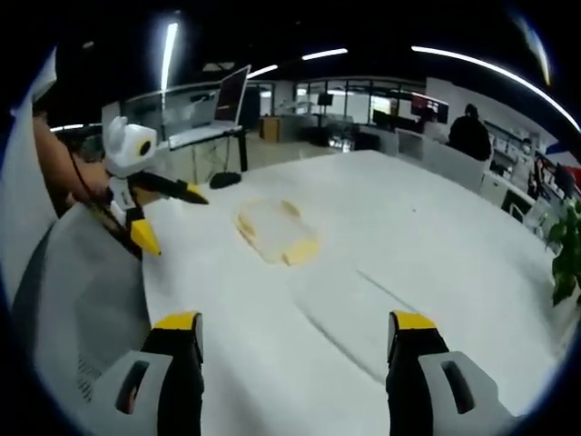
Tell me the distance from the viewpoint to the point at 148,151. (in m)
Somewhere near 0.202 meters.
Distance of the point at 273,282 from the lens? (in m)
Depth: 0.260 meters.
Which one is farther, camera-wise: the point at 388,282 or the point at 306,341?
I'd go with the point at 388,282.
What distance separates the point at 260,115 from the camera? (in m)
The camera is 5.151 meters from the point at 260,115.
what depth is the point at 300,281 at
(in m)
Around 0.263 meters.
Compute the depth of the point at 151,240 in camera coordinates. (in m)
Looks like 0.179 meters.
